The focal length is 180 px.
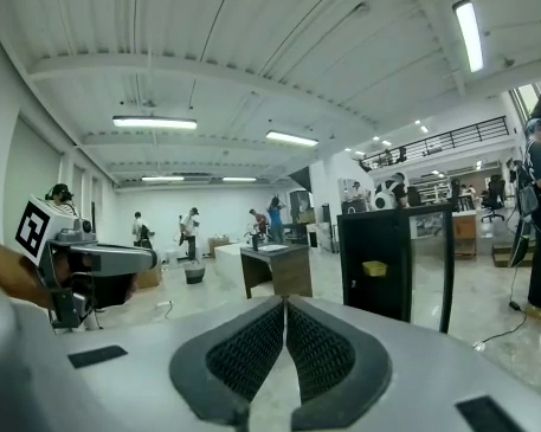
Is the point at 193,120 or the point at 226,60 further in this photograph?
the point at 193,120

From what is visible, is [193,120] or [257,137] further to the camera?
[257,137]

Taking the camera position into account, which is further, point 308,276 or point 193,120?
point 193,120

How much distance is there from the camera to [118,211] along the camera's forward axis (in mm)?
5060

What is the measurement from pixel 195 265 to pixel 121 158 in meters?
3.301

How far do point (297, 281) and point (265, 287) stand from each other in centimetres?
64.2

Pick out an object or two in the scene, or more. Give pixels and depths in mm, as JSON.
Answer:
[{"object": "yellow container", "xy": [375, 270], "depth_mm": 918}]

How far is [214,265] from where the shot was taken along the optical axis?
15.656 feet

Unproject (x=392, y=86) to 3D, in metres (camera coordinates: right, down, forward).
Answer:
(1.899, -2.043, 2.066)

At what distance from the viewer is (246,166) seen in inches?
224.76

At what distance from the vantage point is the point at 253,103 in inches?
100.02

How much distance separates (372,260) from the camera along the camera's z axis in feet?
3.338

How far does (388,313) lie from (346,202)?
391.8 centimetres

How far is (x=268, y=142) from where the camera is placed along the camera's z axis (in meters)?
4.127

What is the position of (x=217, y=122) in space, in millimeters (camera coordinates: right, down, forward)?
(-986, -1679, 2970)

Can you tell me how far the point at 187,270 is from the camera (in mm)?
3312

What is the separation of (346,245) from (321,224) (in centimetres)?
362.8

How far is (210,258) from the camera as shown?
5796mm
